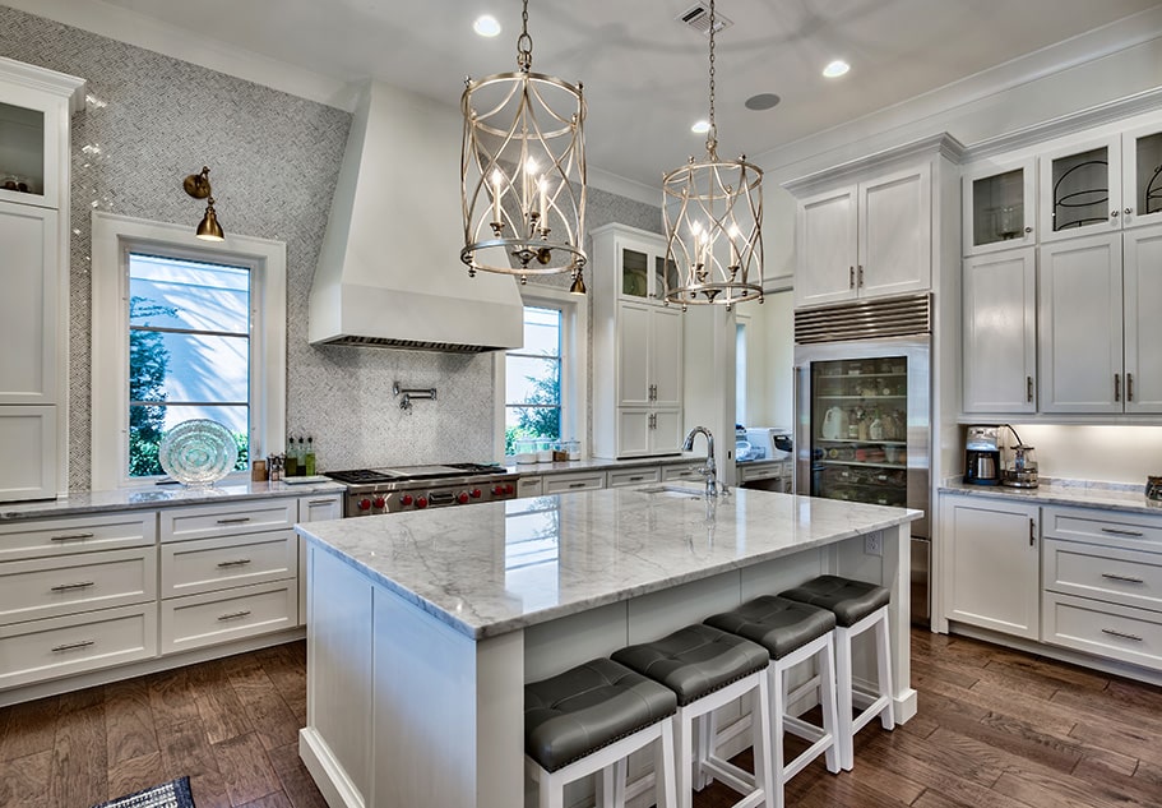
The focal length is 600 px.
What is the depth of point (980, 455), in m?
3.75
